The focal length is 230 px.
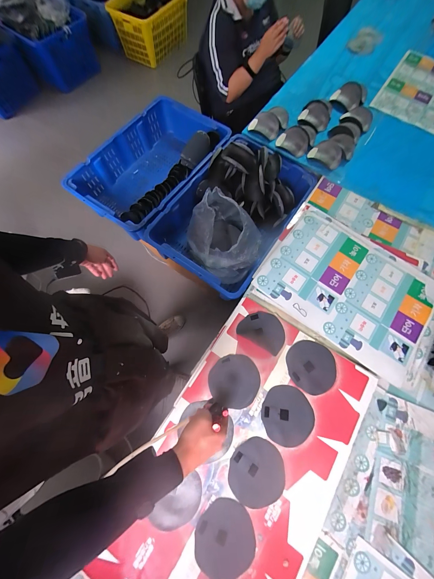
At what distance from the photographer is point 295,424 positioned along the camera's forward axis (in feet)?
2.159

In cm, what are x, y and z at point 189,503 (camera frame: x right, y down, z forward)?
(-7.2, 55.3, 60.8)

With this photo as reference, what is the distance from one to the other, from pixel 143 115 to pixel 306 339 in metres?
1.259

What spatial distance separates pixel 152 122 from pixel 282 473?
1.514 metres

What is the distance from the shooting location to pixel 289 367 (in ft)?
2.318

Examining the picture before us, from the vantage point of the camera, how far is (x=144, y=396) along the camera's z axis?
1.779 feet

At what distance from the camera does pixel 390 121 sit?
3.603ft

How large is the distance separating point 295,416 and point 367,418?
215mm

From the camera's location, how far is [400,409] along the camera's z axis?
2.246 feet

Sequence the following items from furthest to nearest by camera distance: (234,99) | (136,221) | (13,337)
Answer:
(234,99), (136,221), (13,337)

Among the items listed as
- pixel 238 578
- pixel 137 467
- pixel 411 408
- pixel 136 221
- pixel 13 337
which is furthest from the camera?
pixel 136 221

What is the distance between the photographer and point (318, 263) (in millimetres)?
815

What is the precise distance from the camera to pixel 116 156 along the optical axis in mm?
1095

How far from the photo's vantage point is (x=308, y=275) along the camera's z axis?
2.636ft

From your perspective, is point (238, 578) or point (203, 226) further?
point (203, 226)

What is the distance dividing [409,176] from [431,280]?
20.12 inches

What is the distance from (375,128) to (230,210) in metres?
0.863

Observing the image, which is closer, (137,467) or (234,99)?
(137,467)

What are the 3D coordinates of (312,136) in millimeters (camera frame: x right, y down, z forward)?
(437, -703, 1008)

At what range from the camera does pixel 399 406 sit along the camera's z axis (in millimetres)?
686

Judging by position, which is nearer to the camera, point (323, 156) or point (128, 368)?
point (128, 368)

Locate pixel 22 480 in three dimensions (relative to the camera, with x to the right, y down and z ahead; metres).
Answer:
(-0.189, 0.184, 0.226)

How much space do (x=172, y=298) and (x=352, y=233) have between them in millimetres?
1251
